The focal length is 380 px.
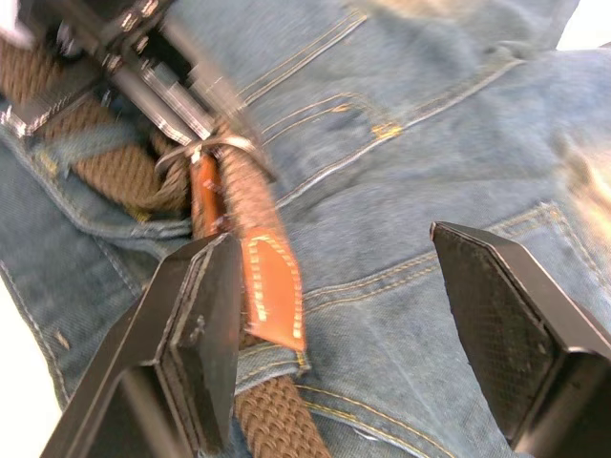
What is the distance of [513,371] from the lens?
6.9 cm

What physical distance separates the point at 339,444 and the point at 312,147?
0.510ft

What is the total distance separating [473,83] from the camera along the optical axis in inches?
10.69

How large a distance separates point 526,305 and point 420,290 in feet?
0.44

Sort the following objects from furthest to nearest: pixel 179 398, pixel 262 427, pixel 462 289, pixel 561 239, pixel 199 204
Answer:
pixel 561 239
pixel 199 204
pixel 262 427
pixel 462 289
pixel 179 398

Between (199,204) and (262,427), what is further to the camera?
(199,204)

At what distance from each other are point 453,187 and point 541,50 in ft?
0.56

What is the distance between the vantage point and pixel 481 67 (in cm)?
27.9

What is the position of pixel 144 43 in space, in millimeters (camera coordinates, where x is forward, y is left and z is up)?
(144, 62, 69)

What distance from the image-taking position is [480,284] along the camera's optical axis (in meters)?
0.08

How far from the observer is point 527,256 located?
74 mm

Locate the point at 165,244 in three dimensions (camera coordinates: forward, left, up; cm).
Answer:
(16.2, 6.1, -0.9)

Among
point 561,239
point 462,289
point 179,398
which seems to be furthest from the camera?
point 561,239

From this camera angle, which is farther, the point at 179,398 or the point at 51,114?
the point at 51,114

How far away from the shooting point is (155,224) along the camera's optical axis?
0.529ft

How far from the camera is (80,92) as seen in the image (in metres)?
0.16

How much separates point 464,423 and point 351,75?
220 millimetres

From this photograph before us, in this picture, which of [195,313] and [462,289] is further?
[462,289]

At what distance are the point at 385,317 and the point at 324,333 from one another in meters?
0.03

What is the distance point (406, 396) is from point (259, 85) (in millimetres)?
203

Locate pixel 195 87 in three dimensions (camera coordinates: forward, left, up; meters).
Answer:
(0.153, 0.045, 0.055)

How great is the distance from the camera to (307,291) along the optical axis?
18.8 cm

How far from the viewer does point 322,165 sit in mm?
221
